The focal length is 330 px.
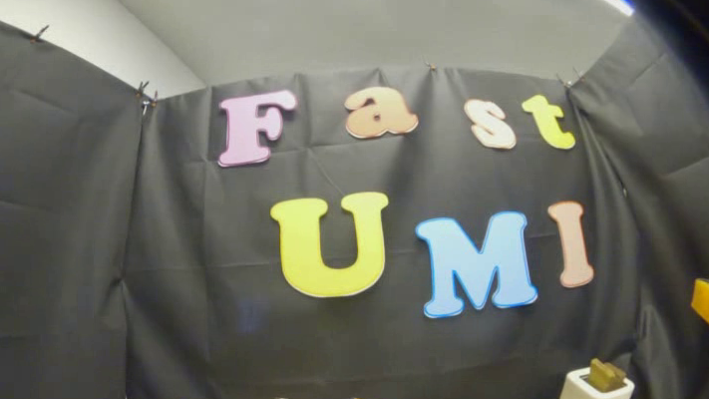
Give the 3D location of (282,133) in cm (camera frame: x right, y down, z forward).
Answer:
(-24.6, -27.6, 110.9)

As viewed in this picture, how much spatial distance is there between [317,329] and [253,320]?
195 millimetres

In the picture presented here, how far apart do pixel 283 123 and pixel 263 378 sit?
3.230 ft

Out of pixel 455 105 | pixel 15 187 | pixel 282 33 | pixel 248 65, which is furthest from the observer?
pixel 248 65

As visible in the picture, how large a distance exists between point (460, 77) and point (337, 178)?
30.14 inches

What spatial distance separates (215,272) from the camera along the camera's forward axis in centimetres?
90.0

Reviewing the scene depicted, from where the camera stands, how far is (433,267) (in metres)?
0.889

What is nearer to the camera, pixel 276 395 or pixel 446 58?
pixel 276 395

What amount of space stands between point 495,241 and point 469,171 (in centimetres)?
27.1

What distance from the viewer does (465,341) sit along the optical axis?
0.794 meters

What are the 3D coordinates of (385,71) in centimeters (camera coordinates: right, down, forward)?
(16.0, -60.9, 124.5)

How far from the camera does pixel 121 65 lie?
155.1cm

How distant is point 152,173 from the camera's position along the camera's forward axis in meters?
1.057

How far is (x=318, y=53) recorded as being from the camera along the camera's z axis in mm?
2565

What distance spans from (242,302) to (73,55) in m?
1.303

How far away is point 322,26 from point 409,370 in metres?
2.647

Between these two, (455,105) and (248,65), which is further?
(248,65)

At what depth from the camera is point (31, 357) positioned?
1.300ft

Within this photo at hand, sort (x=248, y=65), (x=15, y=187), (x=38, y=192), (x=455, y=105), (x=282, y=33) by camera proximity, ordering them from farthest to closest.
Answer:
1. (x=248, y=65)
2. (x=282, y=33)
3. (x=455, y=105)
4. (x=38, y=192)
5. (x=15, y=187)

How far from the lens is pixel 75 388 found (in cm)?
49.0

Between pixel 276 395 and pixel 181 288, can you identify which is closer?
pixel 276 395

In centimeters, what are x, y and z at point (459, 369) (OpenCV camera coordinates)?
(33.6, 51.8, 76.0)

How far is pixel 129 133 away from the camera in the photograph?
1.100m
